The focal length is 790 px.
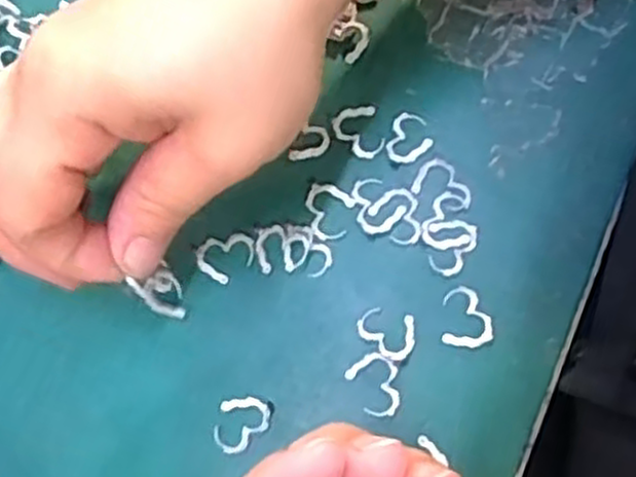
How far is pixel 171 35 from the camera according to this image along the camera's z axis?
18.6 centimetres

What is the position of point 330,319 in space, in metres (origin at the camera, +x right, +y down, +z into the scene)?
(0.004, 0.026, 0.253)

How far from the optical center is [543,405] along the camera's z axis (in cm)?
24.0

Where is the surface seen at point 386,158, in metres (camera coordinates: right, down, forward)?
(0.023, -0.027, 0.266)

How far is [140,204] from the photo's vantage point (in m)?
0.220

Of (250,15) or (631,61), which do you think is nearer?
(250,15)

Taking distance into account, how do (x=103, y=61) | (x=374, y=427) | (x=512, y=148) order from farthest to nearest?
(x=512, y=148) → (x=374, y=427) → (x=103, y=61)

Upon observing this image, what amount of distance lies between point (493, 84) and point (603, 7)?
0.165ft

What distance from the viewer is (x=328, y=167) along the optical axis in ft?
0.877

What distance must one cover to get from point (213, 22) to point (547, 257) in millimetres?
132

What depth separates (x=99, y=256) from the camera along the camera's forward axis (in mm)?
224

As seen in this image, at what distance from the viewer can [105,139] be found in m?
0.199

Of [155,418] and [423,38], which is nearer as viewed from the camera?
[155,418]

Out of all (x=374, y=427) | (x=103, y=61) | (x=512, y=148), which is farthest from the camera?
(x=512, y=148)

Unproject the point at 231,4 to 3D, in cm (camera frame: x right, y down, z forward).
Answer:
(-2.1, -5.6, 18.8)

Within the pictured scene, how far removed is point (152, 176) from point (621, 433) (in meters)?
0.140

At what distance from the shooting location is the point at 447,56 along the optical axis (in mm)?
278

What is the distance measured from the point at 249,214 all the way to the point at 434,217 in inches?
2.43

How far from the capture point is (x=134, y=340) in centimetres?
25.6

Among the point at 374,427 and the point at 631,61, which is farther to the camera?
the point at 631,61

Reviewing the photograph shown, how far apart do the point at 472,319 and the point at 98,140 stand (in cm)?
12.5

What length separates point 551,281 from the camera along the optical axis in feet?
0.817

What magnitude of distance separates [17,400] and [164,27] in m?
0.134
